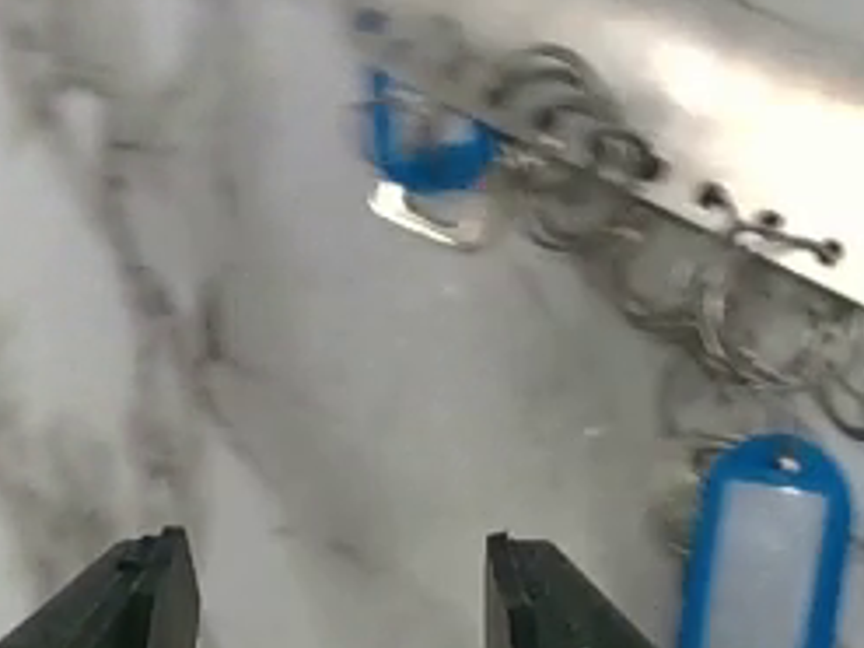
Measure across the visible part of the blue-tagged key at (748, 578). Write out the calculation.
Real span ≈ 2.2 cm
Opposite edges: (686, 570), (842, 592)
Span in the image = √((842 − 686)² + (592 − 570)²) = 158 px
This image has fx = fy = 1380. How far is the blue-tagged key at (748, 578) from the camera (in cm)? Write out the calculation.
Distance = focal length × real span / span in the image = 1380 × 2.2 / 158 = 19.2 cm
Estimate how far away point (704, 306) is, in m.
0.212
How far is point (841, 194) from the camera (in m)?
0.204
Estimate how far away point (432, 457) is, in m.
0.230
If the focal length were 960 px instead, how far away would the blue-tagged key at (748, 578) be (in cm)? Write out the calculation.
Distance = focal length × real span / span in the image = 960 × 2.2 / 158 = 13.4 cm
